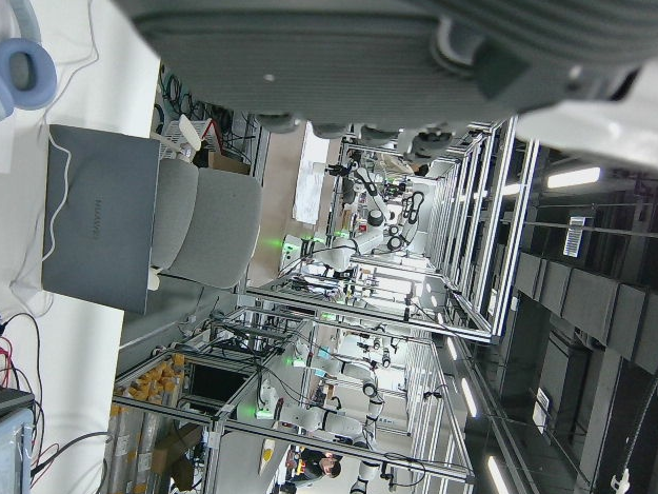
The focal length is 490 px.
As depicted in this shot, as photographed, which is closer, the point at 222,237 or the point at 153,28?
the point at 153,28

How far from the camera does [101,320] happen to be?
1.040 m

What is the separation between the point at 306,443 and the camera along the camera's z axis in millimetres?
2243

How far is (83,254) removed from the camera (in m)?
0.890

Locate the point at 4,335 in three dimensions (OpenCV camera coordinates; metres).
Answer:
(-0.571, 0.156, 0.860)

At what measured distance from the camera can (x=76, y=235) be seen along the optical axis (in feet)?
2.913

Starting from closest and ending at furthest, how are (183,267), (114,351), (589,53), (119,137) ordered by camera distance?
(589,53) → (119,137) → (114,351) → (183,267)

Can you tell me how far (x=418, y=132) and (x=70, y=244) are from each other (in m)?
0.858

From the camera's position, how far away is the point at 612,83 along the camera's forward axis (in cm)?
8.9

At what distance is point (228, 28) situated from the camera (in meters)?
0.091

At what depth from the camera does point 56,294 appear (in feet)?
3.048

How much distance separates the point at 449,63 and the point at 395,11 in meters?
0.015

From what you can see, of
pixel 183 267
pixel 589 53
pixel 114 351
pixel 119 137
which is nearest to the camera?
pixel 589 53

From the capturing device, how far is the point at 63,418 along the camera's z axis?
0.992 m

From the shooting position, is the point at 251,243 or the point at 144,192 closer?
the point at 144,192

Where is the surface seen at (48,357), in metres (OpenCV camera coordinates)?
(-0.540, 0.213, 0.942)

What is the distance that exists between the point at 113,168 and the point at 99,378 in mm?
478

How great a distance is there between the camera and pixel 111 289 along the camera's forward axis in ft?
2.928

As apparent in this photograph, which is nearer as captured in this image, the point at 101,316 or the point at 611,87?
the point at 611,87

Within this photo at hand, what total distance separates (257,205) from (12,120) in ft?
2.076

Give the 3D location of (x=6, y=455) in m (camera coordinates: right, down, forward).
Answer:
(-0.508, 0.329, 0.770)

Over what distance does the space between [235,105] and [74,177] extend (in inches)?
34.72

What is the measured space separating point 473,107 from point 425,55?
21mm
